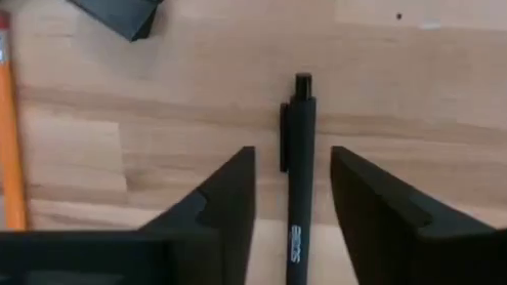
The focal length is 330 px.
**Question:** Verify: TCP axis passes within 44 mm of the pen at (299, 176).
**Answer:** Yes

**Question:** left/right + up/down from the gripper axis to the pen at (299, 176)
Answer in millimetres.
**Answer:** Right: 3 mm / down: 20 mm

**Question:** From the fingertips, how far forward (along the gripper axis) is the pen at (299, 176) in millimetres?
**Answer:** 20 mm

